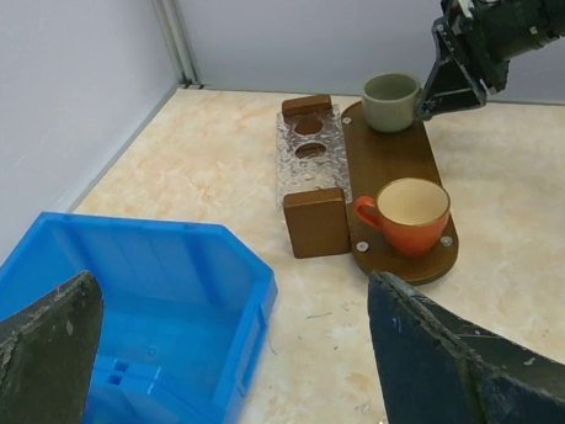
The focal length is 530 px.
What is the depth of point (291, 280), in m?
0.551
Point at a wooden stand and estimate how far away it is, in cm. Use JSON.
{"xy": [387, 155], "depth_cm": 61.2}
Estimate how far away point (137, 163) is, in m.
0.770
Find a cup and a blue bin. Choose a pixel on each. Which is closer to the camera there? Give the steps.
Cup: at (408, 210), depth ≈ 47.1 cm
Blue bin: at (187, 284), depth ≈ 53.0 cm
Depths: 47.1 < 53.0
Closer: cup
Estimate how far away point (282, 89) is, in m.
0.910
